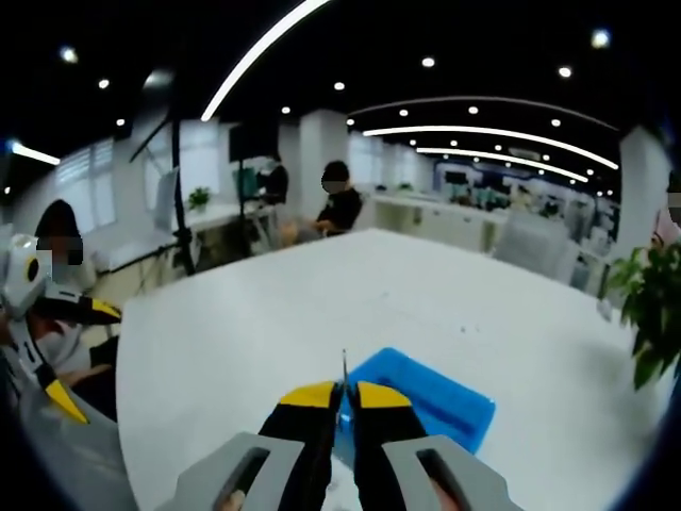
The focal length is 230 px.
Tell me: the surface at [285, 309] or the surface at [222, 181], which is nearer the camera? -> The surface at [285, 309] is closest.
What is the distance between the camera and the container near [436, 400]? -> Roughly 0.23 m from the viewpoint.
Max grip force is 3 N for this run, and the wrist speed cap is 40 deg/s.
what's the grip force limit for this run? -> The grip force limit is 3 N.
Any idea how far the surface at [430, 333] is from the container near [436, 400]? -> Approximately 0.17 m.
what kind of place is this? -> An open-plan office.
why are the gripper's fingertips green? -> They're yellow, not green.
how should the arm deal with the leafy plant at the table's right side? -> Keep the arm clear of the leaves, since they bend and tear easily.
